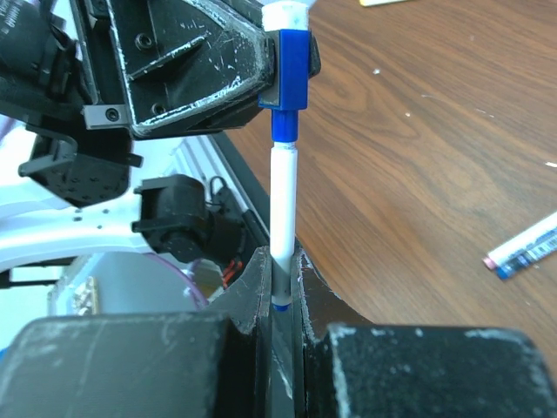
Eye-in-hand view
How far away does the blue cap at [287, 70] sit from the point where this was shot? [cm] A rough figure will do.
~10 cm
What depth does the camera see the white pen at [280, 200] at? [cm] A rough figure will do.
~12 cm
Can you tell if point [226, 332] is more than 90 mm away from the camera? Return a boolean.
false
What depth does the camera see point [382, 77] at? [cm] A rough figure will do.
~43 cm
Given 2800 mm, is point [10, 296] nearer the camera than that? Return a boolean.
true
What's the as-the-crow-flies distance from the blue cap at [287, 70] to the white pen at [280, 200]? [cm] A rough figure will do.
~4 cm
